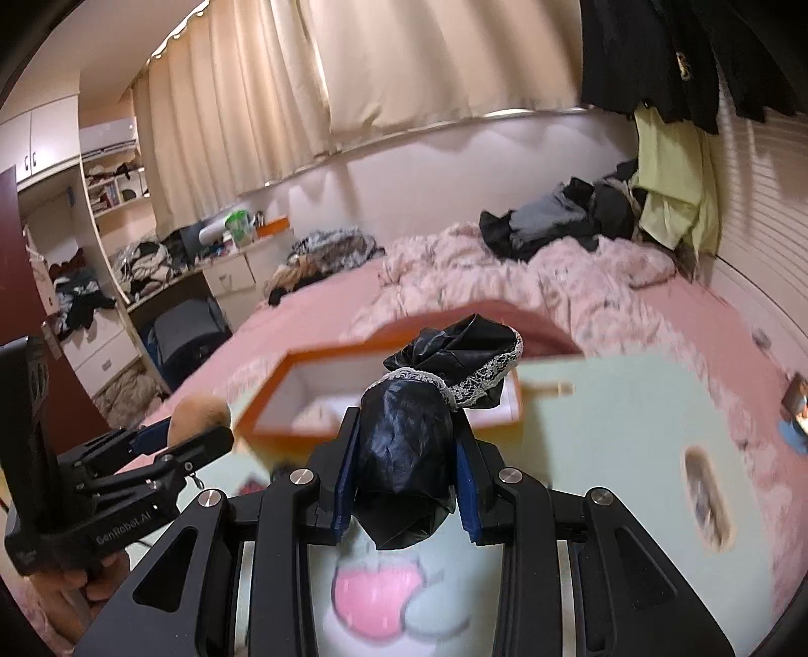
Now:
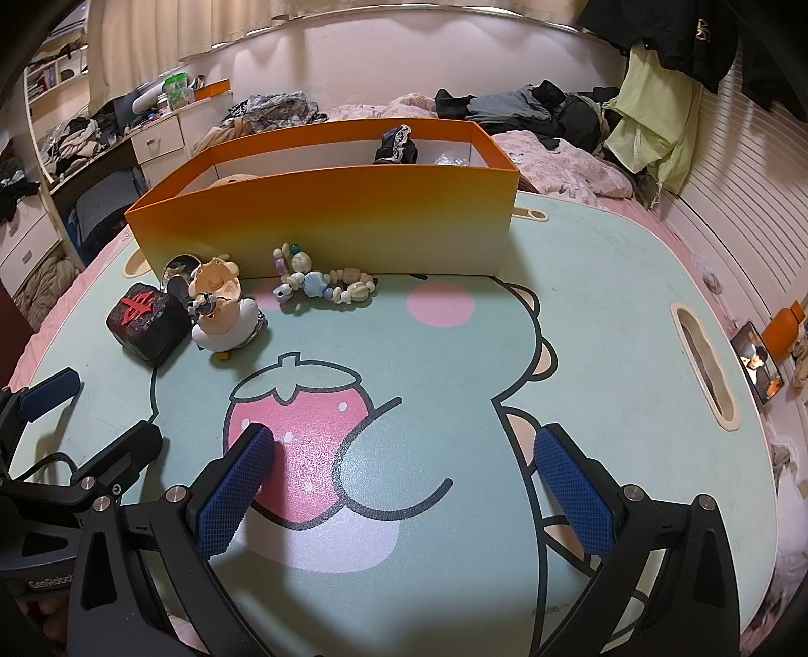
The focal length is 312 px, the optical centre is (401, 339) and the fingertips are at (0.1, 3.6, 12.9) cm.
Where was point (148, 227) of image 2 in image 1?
[252, 438]
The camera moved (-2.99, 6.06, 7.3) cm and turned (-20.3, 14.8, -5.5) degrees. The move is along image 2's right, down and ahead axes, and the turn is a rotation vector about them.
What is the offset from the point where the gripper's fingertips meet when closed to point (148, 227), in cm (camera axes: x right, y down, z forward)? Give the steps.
In image 1: (252, 438)
Lens distortion: too large to triangulate
Estimated depth ≈ 13.8 cm
Right of the camera ≈ -16.0 cm
Down from the camera ≈ -7.0 cm
Offset = (right, down, depth) - fingertips = (-16.0, -7.0, 13.8) - (0.1, 3.6, 12.9) = (-16.1, -10.6, 0.9) cm
Between the fingers? no
